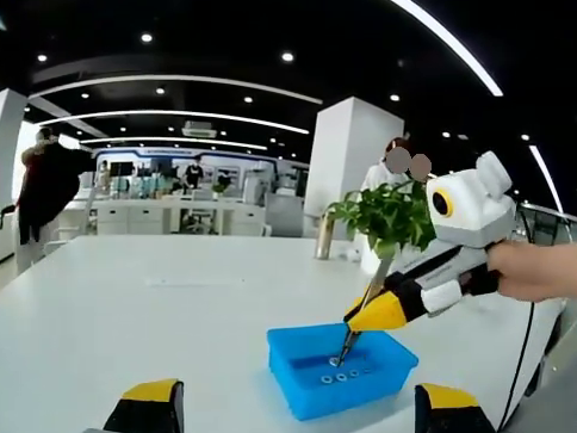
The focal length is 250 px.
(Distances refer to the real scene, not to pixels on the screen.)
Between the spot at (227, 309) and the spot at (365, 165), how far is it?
Looks like 119.5 in.

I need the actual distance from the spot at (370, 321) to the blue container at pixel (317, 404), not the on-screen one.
About 4.3 in, straight-line.

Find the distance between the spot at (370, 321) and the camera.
7.2 in or so.

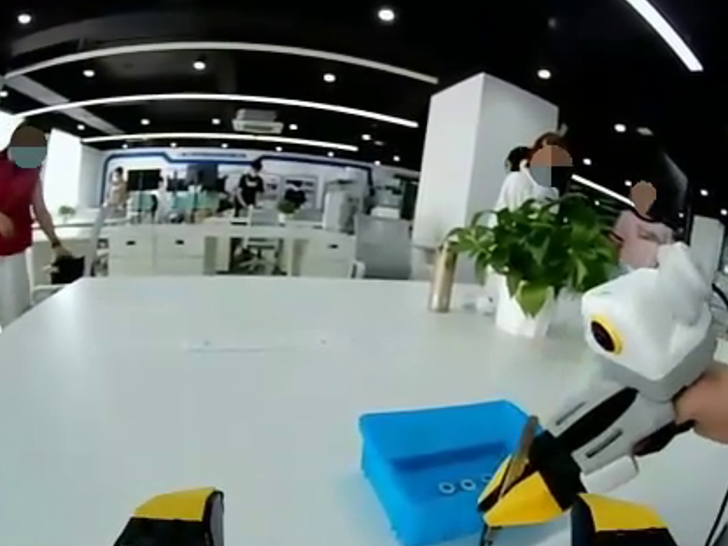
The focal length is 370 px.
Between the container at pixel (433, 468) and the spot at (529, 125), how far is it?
Looks like 134.5 in.

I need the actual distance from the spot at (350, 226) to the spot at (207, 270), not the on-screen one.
About 53.4 in, straight-line.

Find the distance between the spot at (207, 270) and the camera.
101.2 in or so.

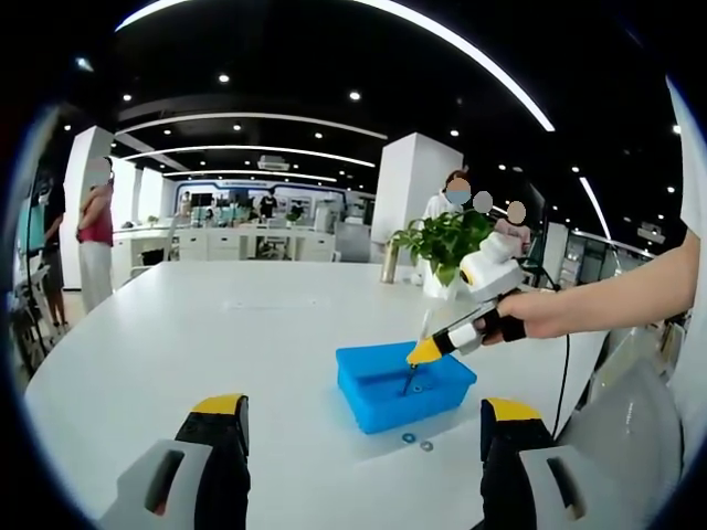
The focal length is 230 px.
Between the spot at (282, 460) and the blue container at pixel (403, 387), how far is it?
Looks like 8.1 in.

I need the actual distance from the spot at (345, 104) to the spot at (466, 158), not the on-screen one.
About 87.3 in, straight-line.

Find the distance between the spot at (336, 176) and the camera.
180.0 in or so.

